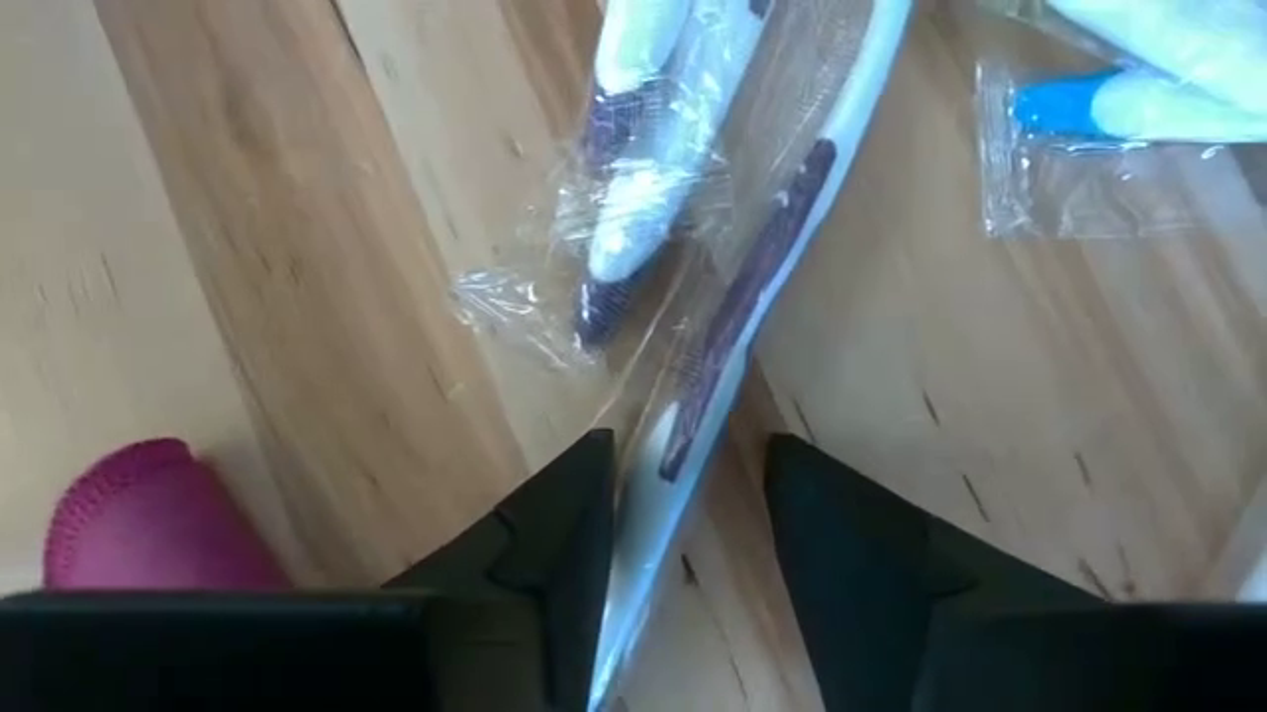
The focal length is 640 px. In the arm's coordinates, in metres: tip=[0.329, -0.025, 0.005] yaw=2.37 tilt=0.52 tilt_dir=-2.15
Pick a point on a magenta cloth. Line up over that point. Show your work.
Magenta cloth: pixel (151, 533)
Going straight down, the gripper lands at: (696, 473)
Offset right in the image ≈ -0.088 m
Offset up in the image ≈ -0.010 m
Image right, in the arm's axes = (cos(yaw), sin(yaw)) = (cos(2.37), sin(2.37)) = (-0.717, 0.697)
Image up, in the arm's axes = (-sin(yaw), cos(yaw)) = (-0.697, -0.717)
Move = offset right * image right + offset up * image up = -0.088 * (-0.717, 0.697) + (-0.010) * (-0.697, -0.717) = (0.070, -0.054) m
New position = tip + move = (0.329, -0.025) + (0.070, -0.054) = (0.399, -0.079) m
Distance to move = sqrt(0.070^2 + (-0.054)^2) = 0.088 m
Lined up already (within 0.02 m)? 0.088 >= 0.02, so no
